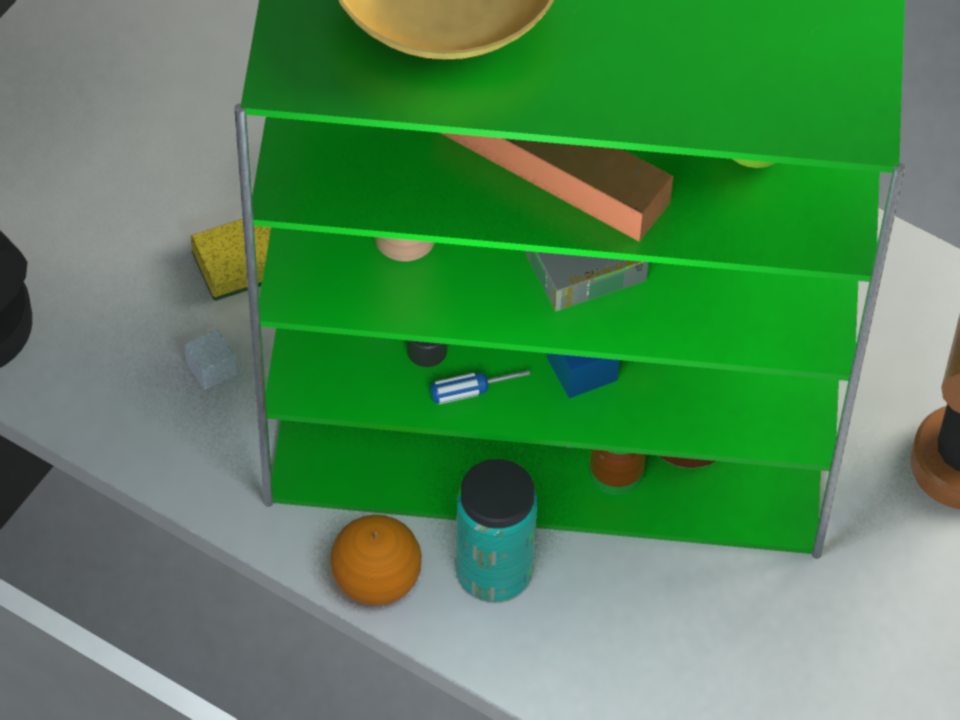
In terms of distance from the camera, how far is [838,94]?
98.52 inches

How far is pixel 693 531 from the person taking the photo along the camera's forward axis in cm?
296.9

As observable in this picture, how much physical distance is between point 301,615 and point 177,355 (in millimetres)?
859

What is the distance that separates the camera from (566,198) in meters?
2.619

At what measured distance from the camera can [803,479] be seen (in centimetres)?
300.2

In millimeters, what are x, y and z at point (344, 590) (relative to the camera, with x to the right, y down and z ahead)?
(-123, 209, 2897)

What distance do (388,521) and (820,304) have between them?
447 mm

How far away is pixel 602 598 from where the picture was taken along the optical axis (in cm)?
293.8

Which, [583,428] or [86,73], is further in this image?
[86,73]

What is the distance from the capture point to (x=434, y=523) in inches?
117.25

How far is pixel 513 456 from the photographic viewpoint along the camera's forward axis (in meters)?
3.010

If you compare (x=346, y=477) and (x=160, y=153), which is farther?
(x=160, y=153)

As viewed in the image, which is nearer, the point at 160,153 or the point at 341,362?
the point at 341,362

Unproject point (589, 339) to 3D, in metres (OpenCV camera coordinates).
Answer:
(0.093, -0.017, 2.728)

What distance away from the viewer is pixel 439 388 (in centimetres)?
285.0

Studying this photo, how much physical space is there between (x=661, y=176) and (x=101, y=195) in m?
0.785

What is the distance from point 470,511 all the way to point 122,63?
72.2 centimetres
